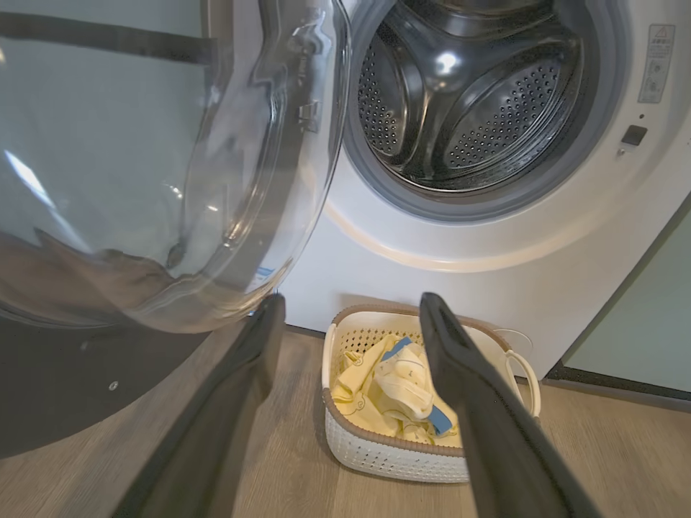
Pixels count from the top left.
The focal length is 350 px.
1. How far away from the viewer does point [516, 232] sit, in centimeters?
49.6 centimeters
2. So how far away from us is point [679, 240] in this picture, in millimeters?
440 millimeters
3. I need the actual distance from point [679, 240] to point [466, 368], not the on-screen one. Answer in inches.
21.9 inches
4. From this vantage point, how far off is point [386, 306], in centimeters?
59.1 centimeters
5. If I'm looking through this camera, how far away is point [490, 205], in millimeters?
481 millimeters
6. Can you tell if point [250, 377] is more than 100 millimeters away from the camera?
nope
